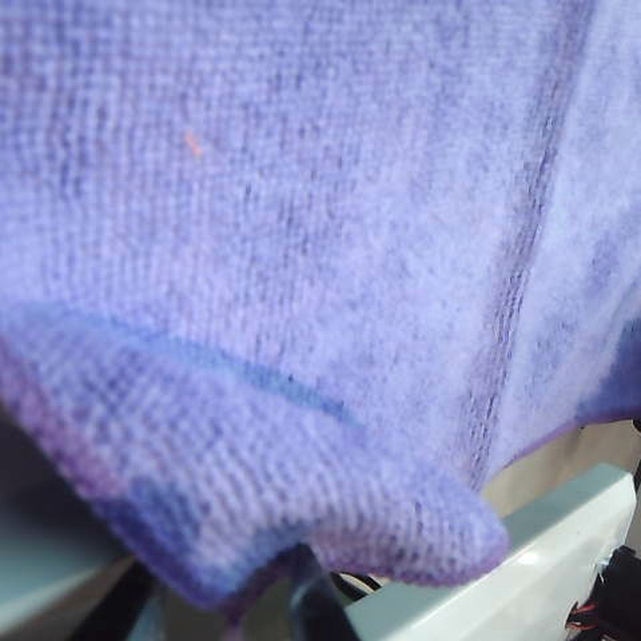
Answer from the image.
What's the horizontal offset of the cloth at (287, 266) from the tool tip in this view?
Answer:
0.9 cm right
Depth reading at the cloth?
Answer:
10.0 cm
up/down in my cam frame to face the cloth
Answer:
up
